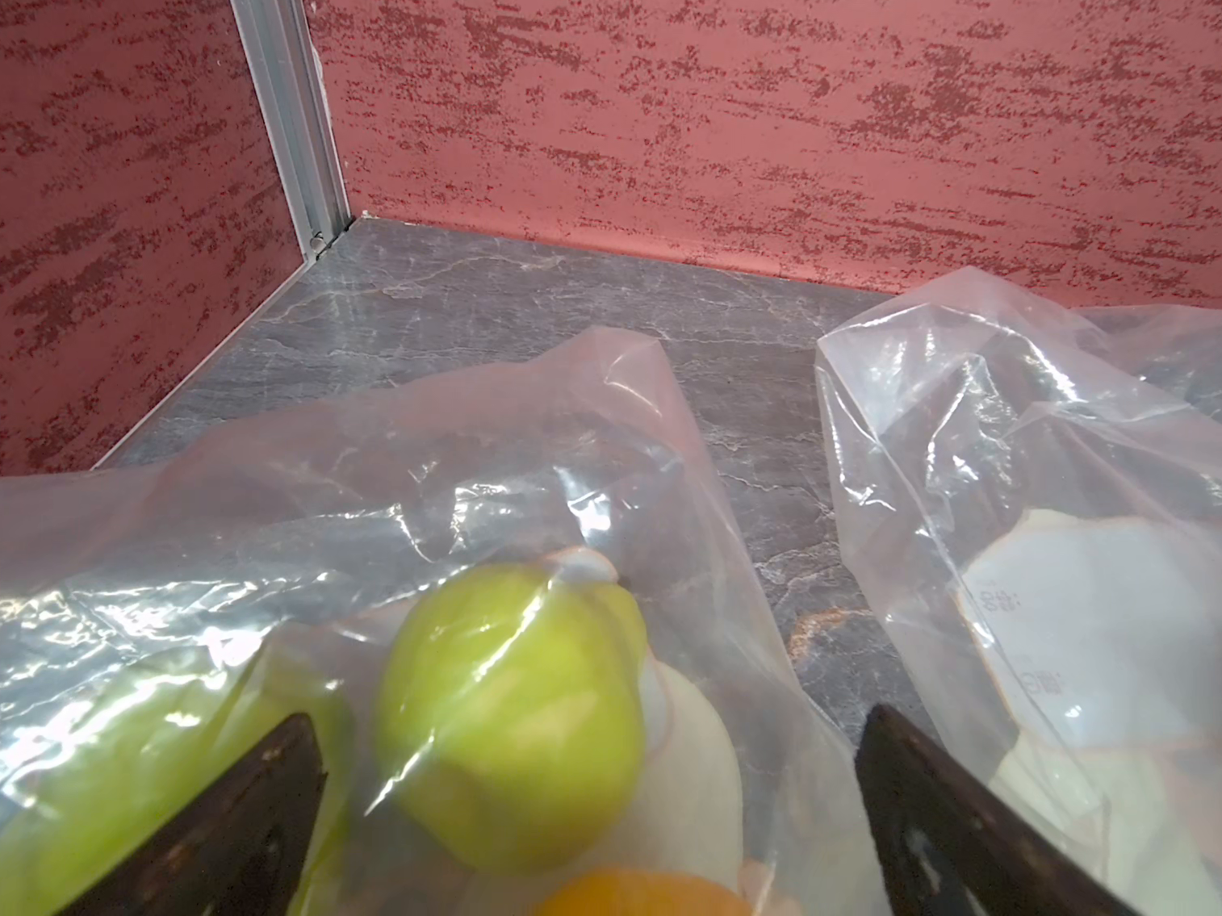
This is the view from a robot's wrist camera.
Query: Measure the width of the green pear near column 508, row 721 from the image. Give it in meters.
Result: Looks like 0.069m.
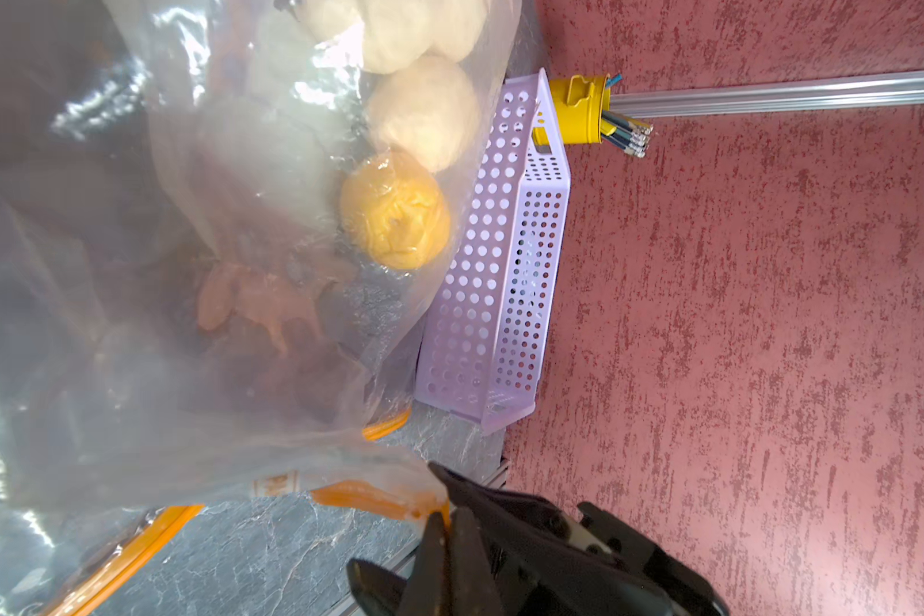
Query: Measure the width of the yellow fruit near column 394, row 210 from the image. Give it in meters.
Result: Looks like 0.074m.
